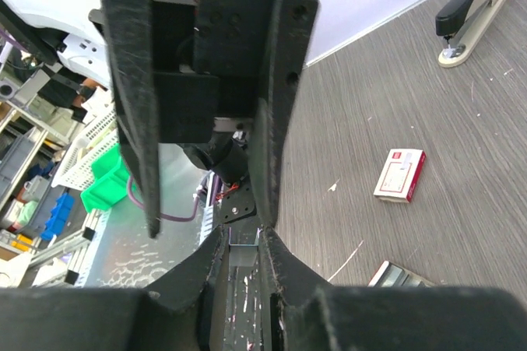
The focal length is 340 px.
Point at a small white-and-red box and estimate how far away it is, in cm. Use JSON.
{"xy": [403, 165], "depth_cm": 39.9}
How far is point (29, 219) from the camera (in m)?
3.517
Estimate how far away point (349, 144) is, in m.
0.488
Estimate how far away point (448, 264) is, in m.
0.322
